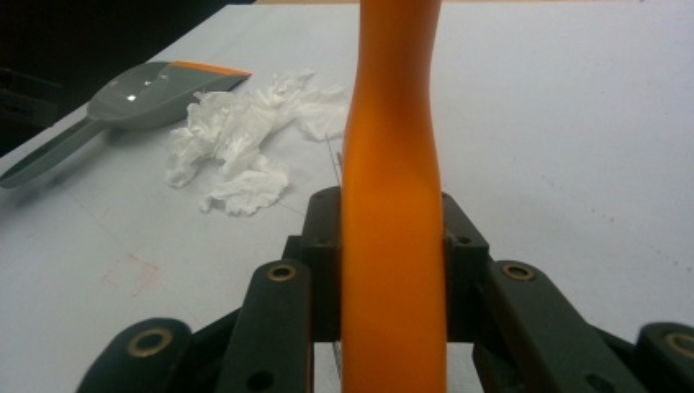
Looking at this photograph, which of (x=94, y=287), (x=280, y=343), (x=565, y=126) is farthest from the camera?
(x=94, y=287)

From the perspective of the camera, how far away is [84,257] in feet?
0.929

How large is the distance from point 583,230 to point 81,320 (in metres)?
0.316

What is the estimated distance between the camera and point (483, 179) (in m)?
0.221

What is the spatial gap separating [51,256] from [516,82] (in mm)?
404

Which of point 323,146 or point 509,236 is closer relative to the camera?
point 509,236

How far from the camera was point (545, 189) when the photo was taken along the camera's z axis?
0.668 ft

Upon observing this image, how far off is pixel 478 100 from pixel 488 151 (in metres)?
0.057

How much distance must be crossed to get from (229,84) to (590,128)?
346 mm

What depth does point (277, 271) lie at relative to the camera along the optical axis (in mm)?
73

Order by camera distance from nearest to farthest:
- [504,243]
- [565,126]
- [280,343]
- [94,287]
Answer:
1. [280,343]
2. [504,243]
3. [565,126]
4. [94,287]

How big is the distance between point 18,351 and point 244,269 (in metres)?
0.165

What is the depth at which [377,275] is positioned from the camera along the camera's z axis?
0.074 meters

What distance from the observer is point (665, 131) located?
0.674 ft

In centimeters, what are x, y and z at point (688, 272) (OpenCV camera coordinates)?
(15.0, 3.4, 15.5)

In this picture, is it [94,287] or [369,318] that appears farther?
[94,287]

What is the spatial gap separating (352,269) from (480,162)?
181 millimetres

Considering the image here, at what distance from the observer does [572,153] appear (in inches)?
8.44

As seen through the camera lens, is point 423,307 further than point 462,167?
No

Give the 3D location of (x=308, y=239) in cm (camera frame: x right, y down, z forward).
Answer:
(-0.8, 1.0, 7.9)

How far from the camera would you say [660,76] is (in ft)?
0.765

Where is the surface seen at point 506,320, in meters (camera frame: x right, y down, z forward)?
(0.028, 0.021, 0.061)

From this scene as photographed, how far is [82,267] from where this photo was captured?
276 millimetres
